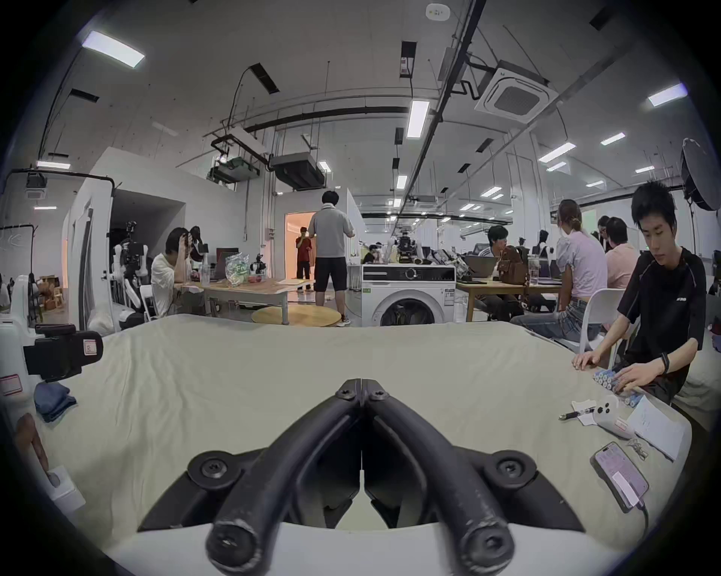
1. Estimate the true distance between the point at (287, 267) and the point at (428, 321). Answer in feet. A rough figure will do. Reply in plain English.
distance from the point at (287, 267) to the point at (428, 321) is roughly 19 feet
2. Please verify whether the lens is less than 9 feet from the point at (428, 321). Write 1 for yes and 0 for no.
1
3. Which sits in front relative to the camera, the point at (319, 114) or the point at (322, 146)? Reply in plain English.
In the comparison between the point at (319, 114) and the point at (322, 146), the closer to the camera is the point at (319, 114).
